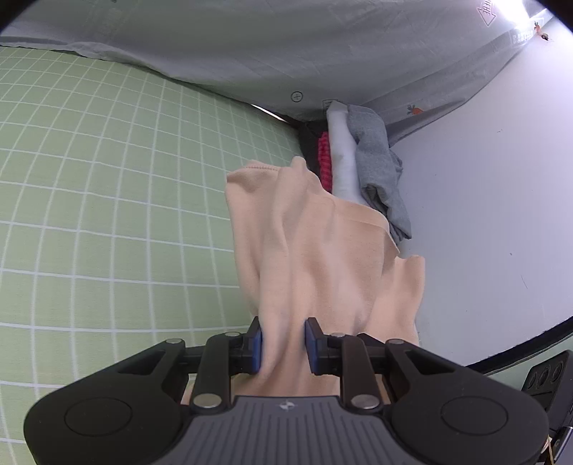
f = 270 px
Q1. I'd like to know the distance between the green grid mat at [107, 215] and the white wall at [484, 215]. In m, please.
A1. Somewhere around 0.692 meters.

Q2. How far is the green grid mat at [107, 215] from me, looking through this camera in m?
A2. Looks like 0.225 meters.

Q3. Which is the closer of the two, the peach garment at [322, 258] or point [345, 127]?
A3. the peach garment at [322, 258]

